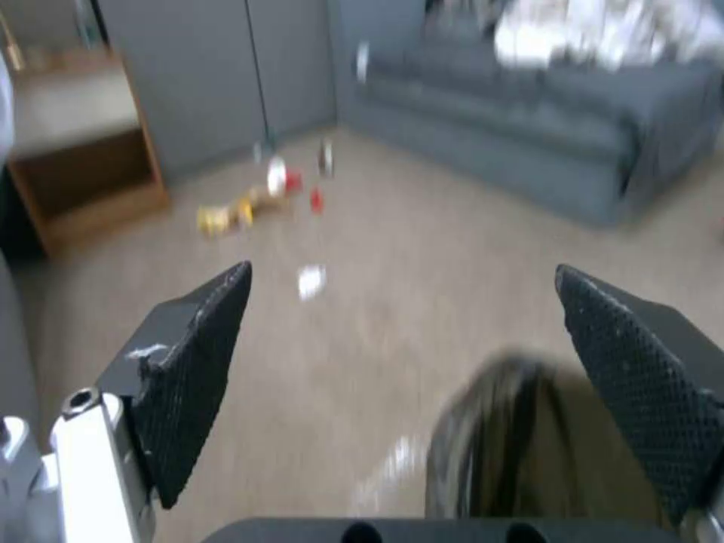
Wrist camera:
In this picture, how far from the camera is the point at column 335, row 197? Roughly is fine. 54 inches.
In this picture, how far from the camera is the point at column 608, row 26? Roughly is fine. 44 inches.
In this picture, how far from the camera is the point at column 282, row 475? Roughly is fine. 25 inches.
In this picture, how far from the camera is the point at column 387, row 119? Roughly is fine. 64 inches.
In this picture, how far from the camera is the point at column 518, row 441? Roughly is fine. 15 inches.
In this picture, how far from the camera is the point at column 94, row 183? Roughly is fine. 54 inches.
